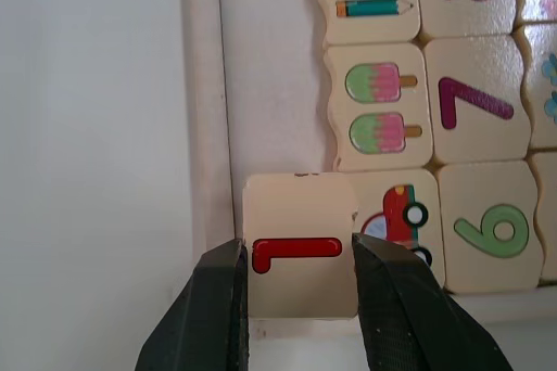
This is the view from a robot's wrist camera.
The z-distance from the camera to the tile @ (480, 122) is 11.9 cm.
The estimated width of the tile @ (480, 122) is 2.6 cm.
